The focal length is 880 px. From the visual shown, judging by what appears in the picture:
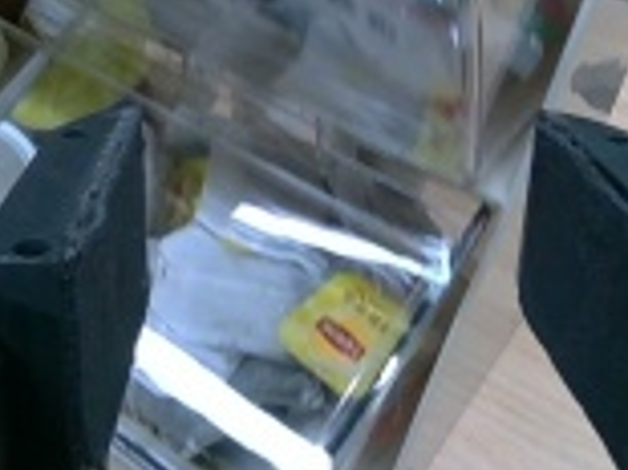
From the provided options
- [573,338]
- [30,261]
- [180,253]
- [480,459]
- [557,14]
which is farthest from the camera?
[480,459]

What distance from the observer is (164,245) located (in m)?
0.244

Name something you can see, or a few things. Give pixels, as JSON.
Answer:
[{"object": "open clear drawer", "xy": [220, 334]}]

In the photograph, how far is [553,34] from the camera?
17.0 cm

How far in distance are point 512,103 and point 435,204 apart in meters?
0.039

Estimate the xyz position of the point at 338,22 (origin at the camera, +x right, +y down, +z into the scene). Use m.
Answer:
(0.004, -0.038, 0.153)

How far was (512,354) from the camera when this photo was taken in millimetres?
328

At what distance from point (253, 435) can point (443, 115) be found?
0.294 feet

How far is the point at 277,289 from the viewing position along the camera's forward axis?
24.4 centimetres

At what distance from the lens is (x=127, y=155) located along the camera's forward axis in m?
0.094

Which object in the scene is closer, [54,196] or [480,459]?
[54,196]

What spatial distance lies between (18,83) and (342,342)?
0.115m

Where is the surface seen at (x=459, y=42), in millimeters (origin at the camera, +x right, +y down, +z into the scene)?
(22, -29, 134)

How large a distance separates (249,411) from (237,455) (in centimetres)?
1.0

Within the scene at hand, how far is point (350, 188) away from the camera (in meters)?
0.235

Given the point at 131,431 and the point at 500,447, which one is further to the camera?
the point at 500,447

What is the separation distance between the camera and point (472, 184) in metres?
0.196

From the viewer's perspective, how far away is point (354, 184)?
234 millimetres
